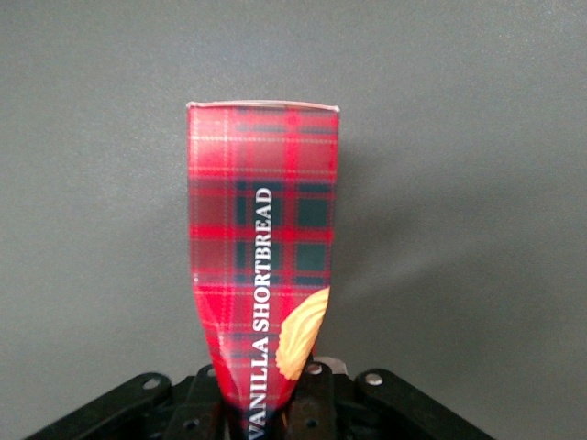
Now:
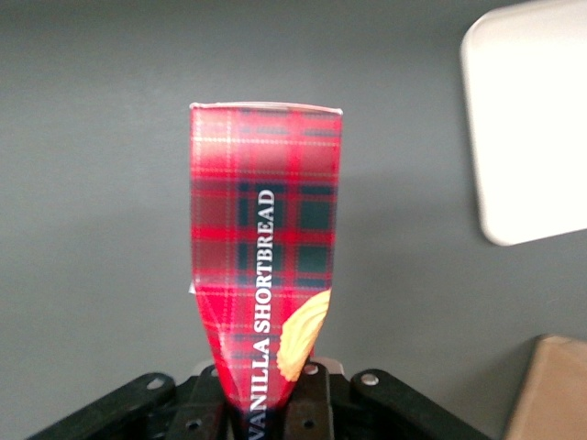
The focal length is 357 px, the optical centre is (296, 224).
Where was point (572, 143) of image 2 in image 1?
out of view
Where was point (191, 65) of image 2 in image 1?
out of view
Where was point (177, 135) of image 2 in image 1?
[151, 39]
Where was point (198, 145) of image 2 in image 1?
moved
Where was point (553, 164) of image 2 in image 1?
out of view
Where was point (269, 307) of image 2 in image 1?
moved
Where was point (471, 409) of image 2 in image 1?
out of view
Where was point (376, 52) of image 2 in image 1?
out of view
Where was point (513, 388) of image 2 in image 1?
out of view
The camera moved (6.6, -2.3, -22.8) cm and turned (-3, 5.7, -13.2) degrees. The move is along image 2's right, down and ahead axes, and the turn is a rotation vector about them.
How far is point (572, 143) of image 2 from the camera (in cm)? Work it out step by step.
Same point in image 1: out of view, so can't triangulate
Estimated depth ≈ 42.3 cm
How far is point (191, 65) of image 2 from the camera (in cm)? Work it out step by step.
Same point in image 1: out of view, so can't triangulate
Estimated depth ≈ 38.8 cm
